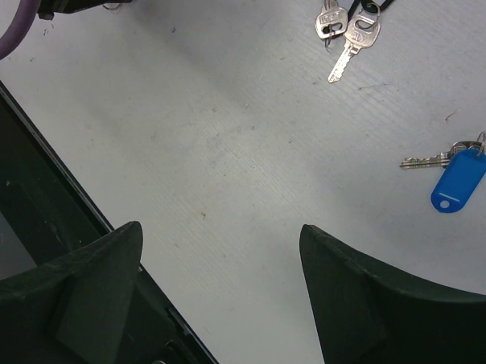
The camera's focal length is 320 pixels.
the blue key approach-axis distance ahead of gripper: 2.8 inches
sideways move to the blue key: 6.7 inches right
